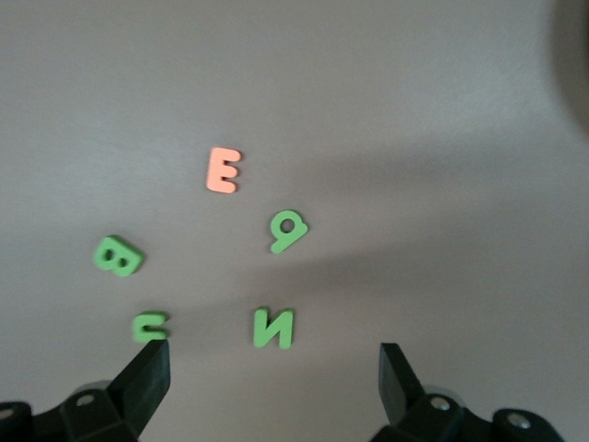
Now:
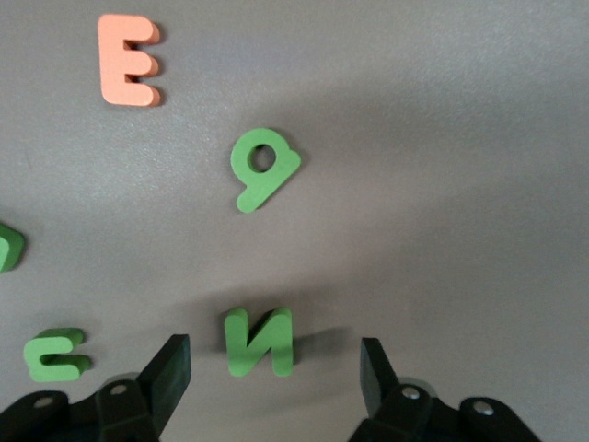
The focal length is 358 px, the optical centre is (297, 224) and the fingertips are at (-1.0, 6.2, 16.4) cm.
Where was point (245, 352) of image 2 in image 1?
[263, 333]
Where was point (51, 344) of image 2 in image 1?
[149, 319]
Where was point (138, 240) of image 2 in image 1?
[210, 263]
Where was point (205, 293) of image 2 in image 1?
[245, 297]
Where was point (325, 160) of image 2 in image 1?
[321, 229]
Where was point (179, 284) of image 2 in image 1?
[229, 290]
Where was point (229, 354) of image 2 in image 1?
[254, 333]
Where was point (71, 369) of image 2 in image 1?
[158, 336]
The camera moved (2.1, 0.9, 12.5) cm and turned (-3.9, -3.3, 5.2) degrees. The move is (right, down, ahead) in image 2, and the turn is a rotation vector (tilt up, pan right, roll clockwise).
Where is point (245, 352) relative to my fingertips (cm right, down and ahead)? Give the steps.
Same point in image 1: (263, 333)
Lens distortion: small
Without the rotation = (263, 333) rotated by (3.9, 3.3, -5.2) degrees = (293, 308)
Parallax in x = 293 − 245 = 48 px
Pixels from centre = 293 − 297 = -4 px
Depth = (focal length × move right − pixels from centre × move ahead) ÷ parallax = (358 × 2.1 − (-4) × 12.5) ÷ 48 = (751.8 − (-50)) ÷ 48 = 801.8 ÷ 48 = 16.7 cm
Right of the camera = (x − centre x) × depth ÷ focal length = (245 − 297) × 16.7 ÷ 358 = -2.4 cm
Down from the camera = (y − centre y) × depth ÷ focal length = (352 − 224) × 16.7 ÷ 358 = 6.0 cm
From the fingertips = (right, down, depth) − fingertips = (-2.4, 6.0, 16.7) − (-1.0, 6.2, 16.4) = (-1.4, -0.2, 0.3) cm
Is that point where the fingertips would close? yes
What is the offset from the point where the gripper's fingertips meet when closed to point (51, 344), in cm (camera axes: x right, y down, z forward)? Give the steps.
Same point in image 1: (149, 319)
Lens distortion: small
Without the rotation = (149, 319) rotated by (3.9, 3.3, -5.2) degrees = (182, 303)
Parallax in x = 182 − 51 = 131 px
Pixels from centre = 182 − 297 = -115 px
Depth = (focal length × move right − pixels from centre × move ahead) ÷ parallax = (358 × 2.1 − (-115) × 12.5) ÷ 131 = (751.8 − (-1437.5)) ÷ 131 = 2189.3 ÷ 131 = 16.7 cm
Right of the camera ≈ -11.6 cm
Down from the camera ≈ 5.7 cm
From the fingertips = (right, down, depth) − fingertips = (-11.6, 5.7, 16.7) − (-1.0, 6.2, 16.4) = (-10.6, -0.5, 0.3) cm
Is that point where the fingertips would close? no
